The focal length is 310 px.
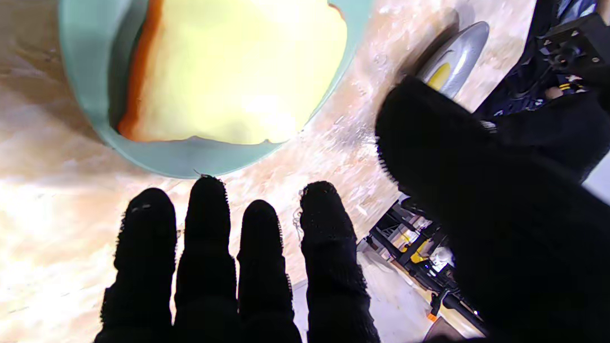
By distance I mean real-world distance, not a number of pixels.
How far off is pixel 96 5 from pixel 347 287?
0.437 feet

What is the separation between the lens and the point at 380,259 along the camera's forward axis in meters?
1.118

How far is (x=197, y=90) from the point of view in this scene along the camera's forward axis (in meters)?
0.148

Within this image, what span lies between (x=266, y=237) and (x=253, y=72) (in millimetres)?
92

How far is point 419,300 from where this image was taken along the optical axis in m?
1.024

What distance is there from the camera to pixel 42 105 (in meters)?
0.124

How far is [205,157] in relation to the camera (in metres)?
0.190

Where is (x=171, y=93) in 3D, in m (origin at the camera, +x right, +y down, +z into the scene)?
(-0.063, -0.037, 0.139)

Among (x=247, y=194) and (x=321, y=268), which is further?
(x=247, y=194)

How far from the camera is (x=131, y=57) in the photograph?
0.126 metres

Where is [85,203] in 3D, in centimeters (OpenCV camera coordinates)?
(-13.0, 1.9, 17.3)

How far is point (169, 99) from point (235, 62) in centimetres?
3.9

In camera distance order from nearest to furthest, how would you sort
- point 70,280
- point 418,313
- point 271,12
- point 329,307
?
point 329,307 < point 271,12 < point 70,280 < point 418,313

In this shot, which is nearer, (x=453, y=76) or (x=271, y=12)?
(x=271, y=12)

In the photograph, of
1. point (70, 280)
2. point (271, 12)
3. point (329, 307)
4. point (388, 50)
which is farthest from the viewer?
point (388, 50)

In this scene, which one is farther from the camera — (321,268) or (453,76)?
(453,76)

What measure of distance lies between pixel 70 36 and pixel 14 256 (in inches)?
5.61

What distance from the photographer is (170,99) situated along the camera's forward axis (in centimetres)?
14.1

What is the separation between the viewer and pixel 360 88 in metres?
0.308

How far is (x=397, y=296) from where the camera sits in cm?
99.1

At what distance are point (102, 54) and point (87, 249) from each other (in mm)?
149

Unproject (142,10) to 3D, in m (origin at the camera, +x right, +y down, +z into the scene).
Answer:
(-0.066, -0.065, 0.119)

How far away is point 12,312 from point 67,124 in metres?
0.154
